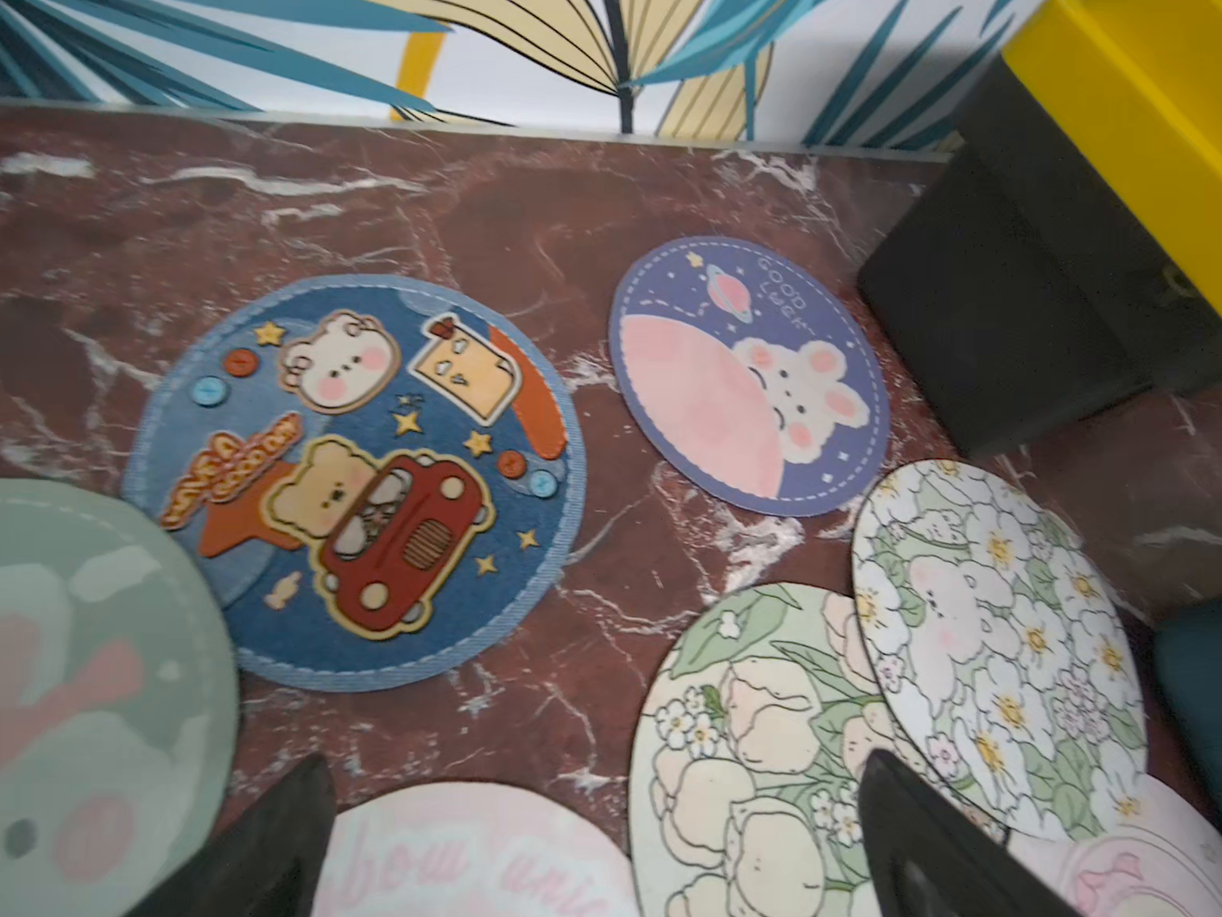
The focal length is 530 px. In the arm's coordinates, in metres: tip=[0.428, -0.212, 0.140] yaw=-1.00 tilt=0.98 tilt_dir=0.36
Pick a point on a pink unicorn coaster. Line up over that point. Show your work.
Pink unicorn coaster: at (471, 870)
Spot straight below the gripper: (499, 768)
Error right in the picture ~ -0.008 m
Error up in the picture ~ -0.029 m
Picture right, in the arm's axes = (cos(yaw), sin(yaw)) = (cos(-1.00), sin(-1.00)) = (0.540, -0.841)
Picture up, in the arm's axes = (-sin(yaw), cos(yaw)) = (0.841, 0.540)
Move = error right * picture right + error up * picture up = -0.008 * (0.540, -0.841) + (-0.029) * (0.841, 0.540) = (-0.029, -0.009) m
Target = tip + move = (0.428, -0.212) + (-0.029, -0.009) = (0.399, -0.221) m
Length of the move = sqrt((-0.029)**2 + (-0.009)**2) = 0.030 m
Lined up already (within 0.02 m)? 0.030 >= 0.02, so no
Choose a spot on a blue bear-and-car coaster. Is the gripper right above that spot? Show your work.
Blue bear-and-car coaster: at (356, 492)
Spot straight below the gripper: (499, 768)
Error right in the picture ~ -0.068 m
Error up in the picture ~ 0.096 m
Picture right, in the arm's axes = (cos(yaw), sin(yaw)) = (cos(-1.00), sin(-1.00)) = (0.540, -0.841)
Picture up, in the arm's axes = (-sin(yaw), cos(yaw)) = (0.841, 0.540)
Move = error right * picture right + error up * picture up = -0.068 * (0.540, -0.841) + 0.096 * (0.841, 0.540) = (0.044, 0.109) m
Target = tip + move = (0.428, -0.212) + (0.044, 0.109) = (0.472, -0.103) m
Length of the move = sqrt(0.044**2 + 0.109**2) = 0.118 m
Lined up (within 0.02 m)? 0.118 >= 0.02, so no
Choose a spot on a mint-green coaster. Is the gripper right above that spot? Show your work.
Mint-green coaster: at (2, 657)
Spot straight below the gripper: (499, 768)
Error right in the picture ~ -0.164 m
Error up in the picture ~ 0.030 m
Picture right, in the arm's axes = (cos(yaw), sin(yaw)) = (cos(-1.00), sin(-1.00)) = (0.540, -0.841)
Picture up, in the arm's axes = (-sin(yaw), cos(yaw)) = (0.841, 0.540)
Move = error right * picture right + error up * picture up = -0.164 * (0.540, -0.841) + 0.030 * (0.841, 0.540) = (-0.063, 0.154) m
Target = tip + move = (0.428, -0.212) + (-0.063, 0.154) = (0.365, -0.058) m
Length of the move = sqrt((-0.063)**2 + 0.154**2) = 0.166 m
Lined up (within 0.02 m)? 0.166 >= 0.02, so no
